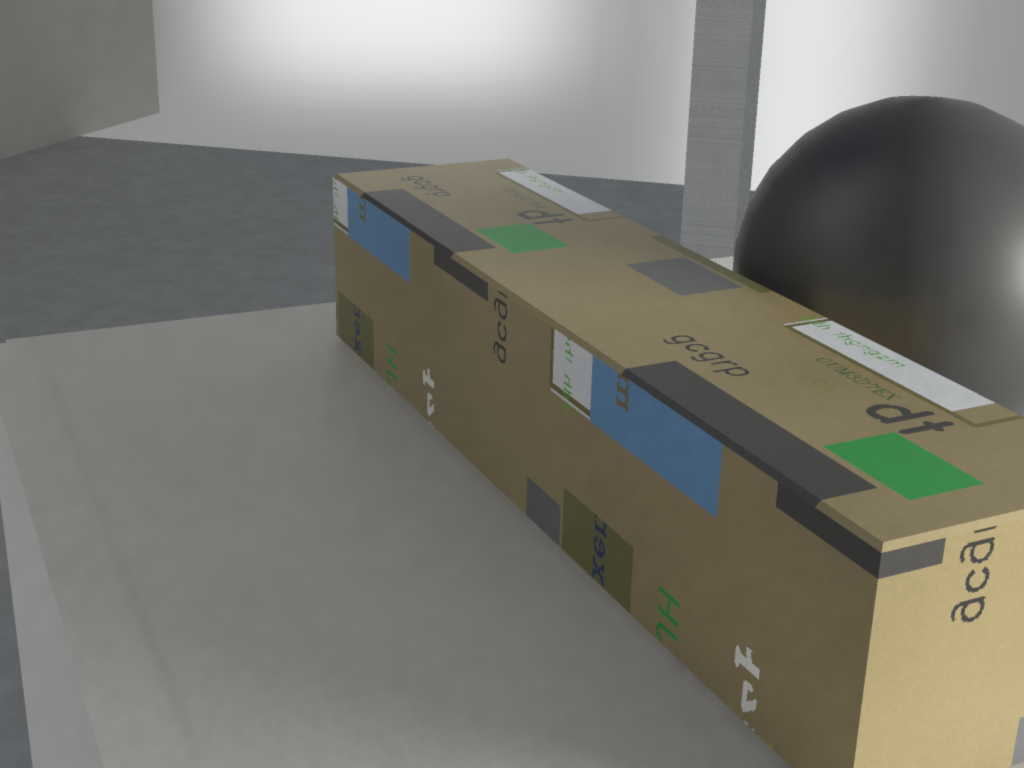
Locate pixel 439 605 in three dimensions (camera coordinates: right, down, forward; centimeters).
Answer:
(-1.1, 3.4, 22.5)

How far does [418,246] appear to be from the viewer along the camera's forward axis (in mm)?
280

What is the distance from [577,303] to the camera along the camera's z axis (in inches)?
9.50

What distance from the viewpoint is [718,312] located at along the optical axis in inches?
9.40

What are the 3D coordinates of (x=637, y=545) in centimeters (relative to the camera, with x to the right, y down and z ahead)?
(1.9, 2.4, 21.7)

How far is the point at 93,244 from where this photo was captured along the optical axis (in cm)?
419.8

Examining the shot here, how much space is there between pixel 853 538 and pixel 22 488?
0.512 ft

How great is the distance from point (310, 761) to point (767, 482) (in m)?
0.068

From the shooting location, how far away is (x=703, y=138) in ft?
11.592

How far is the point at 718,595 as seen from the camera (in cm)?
19.8

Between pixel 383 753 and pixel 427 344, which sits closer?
pixel 383 753

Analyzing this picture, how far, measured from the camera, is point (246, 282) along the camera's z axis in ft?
12.806

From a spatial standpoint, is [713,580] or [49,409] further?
[49,409]

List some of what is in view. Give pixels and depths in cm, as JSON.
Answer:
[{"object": "ball", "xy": [904, 235], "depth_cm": 24.4}]

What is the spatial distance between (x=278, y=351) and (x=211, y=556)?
95 millimetres

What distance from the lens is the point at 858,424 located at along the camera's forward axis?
0.197 metres

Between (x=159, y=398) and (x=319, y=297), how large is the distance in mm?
3534

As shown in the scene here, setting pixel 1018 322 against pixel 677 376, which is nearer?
pixel 677 376
